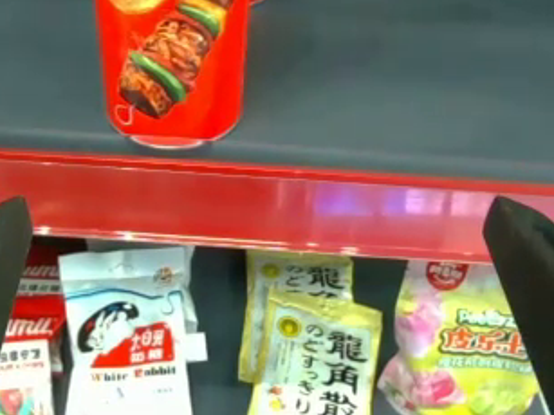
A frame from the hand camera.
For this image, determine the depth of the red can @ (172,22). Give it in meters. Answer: 0.22m
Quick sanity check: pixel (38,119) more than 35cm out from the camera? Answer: no
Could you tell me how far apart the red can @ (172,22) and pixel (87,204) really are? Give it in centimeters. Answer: 9cm
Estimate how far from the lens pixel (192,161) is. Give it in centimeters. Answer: 27cm
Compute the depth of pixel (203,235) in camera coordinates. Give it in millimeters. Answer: 276mm
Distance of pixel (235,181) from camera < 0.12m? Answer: no
